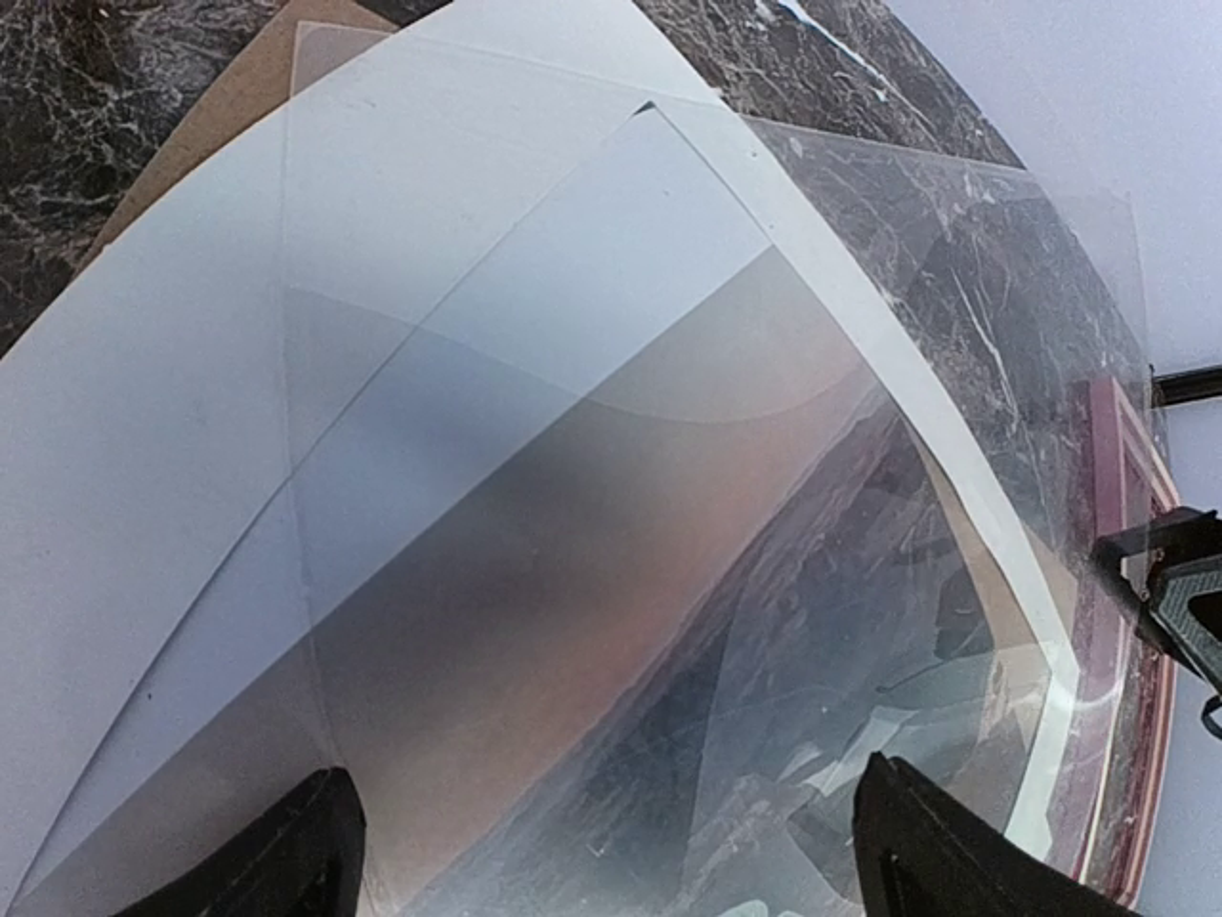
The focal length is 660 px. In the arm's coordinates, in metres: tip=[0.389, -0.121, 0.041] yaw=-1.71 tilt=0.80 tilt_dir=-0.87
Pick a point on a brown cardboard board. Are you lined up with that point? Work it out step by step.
Brown cardboard board: pixel (252, 86)
Where the gripper would land if lowered vertically: (529, 767)
Offset right in the image ~ -0.061 m
Offset up in the image ~ 0.128 m
Image right, in the arm's axes = (cos(yaw), sin(yaw)) = (cos(-1.71), sin(-1.71)) = (-0.139, -0.990)
Image up, in the arm's axes = (-sin(yaw), cos(yaw)) = (0.990, -0.139)
Move = offset right * image right + offset up * image up = -0.061 * (-0.139, -0.990) + 0.128 * (0.990, -0.139) = (0.135, 0.043) m
New position = tip + move = (0.389, -0.121) + (0.135, 0.043) = (0.524, -0.078) m
Distance to move = sqrt(0.135**2 + 0.043**2) = 0.142 m
Lined up (within 0.02 m)? 0.142 >= 0.02, so no
